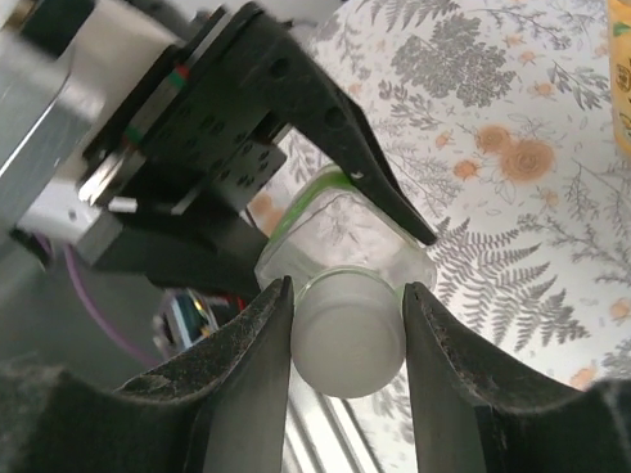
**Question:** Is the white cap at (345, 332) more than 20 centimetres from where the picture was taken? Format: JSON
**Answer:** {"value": false}

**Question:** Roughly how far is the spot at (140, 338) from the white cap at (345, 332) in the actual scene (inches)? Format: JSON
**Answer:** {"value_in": 20.5}

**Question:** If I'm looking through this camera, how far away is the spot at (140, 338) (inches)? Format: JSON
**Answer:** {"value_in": 23.6}

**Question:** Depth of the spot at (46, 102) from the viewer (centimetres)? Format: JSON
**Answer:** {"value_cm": 11.1}

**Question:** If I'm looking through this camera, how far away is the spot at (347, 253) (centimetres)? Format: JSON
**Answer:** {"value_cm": 16.3}

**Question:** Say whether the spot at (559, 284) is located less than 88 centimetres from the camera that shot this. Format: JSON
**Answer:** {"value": true}

